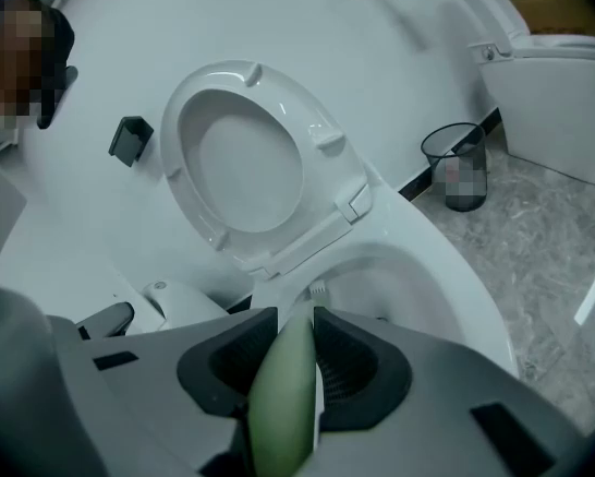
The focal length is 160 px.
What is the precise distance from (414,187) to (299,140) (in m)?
0.698

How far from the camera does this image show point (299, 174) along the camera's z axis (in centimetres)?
30.2

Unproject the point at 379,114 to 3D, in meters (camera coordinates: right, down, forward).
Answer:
(0.317, -0.469, 0.493)

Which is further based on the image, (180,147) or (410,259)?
(180,147)

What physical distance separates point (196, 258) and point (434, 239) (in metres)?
0.960

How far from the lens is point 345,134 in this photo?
8.97 inches

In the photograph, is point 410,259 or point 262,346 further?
point 410,259

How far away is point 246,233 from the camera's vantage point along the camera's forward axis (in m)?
0.309

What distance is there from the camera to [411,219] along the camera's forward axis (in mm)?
212

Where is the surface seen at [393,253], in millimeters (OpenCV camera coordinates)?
(138, 23, 218)

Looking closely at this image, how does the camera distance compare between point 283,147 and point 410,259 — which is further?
point 283,147

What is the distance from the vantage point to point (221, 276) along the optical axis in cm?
88.6

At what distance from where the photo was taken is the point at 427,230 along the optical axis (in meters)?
0.185

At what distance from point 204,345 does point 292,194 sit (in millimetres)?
301

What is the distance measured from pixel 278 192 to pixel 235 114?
187mm

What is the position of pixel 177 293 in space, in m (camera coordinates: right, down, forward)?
(-0.489, 0.229, 0.571)

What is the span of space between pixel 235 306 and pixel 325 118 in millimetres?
1135

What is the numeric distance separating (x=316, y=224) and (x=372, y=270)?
15.3 cm

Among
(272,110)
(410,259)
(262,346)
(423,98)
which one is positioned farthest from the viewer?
(423,98)

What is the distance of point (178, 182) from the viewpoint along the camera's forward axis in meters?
0.303

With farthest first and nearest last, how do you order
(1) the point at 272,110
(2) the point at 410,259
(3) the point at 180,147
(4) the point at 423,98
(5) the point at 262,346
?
1. (4) the point at 423,98
2. (3) the point at 180,147
3. (1) the point at 272,110
4. (2) the point at 410,259
5. (5) the point at 262,346

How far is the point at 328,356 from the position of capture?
0.091 metres

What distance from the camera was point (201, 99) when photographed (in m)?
0.233
